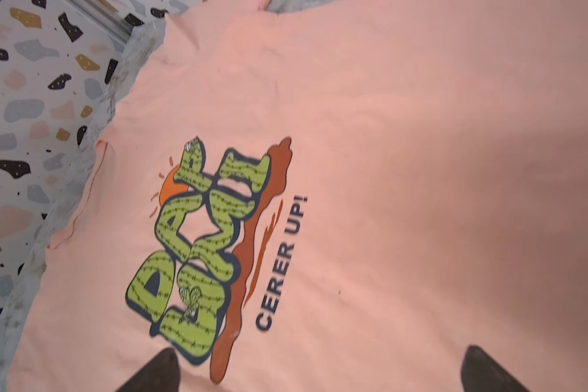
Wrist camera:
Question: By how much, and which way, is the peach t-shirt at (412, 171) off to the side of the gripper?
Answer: Something like 67 millimeters to the right.

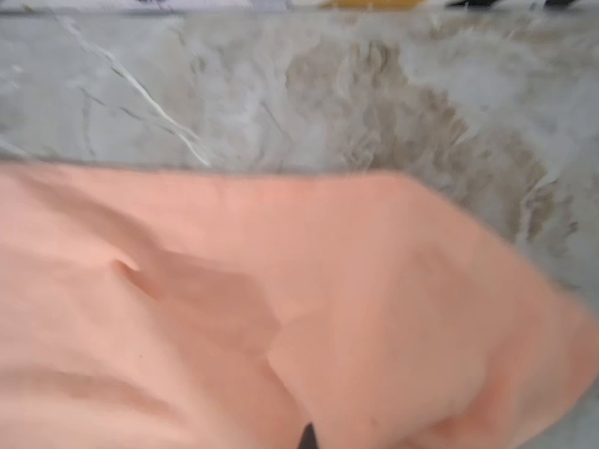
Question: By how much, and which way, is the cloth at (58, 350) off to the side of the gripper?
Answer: Something like 107 millimeters to the left.

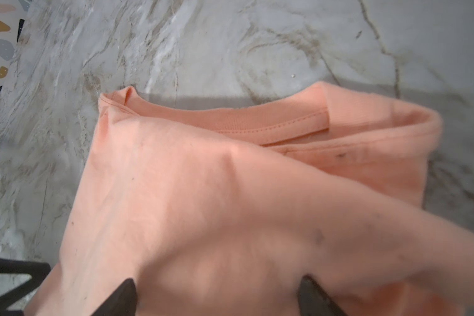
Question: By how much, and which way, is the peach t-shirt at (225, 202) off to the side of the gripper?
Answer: Something like 5 millimeters to the right.

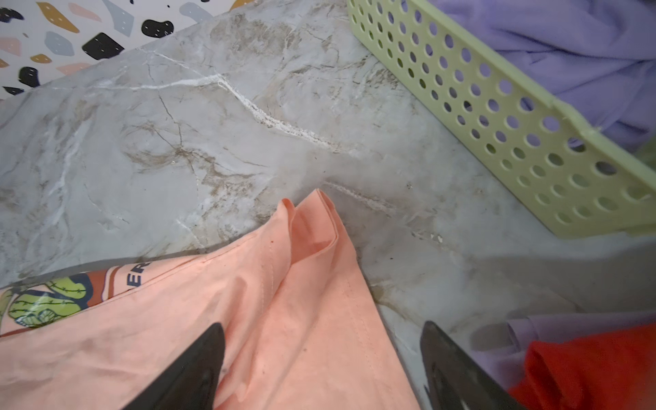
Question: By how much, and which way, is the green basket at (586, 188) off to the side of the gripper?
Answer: Something like 139 millimeters to the right.

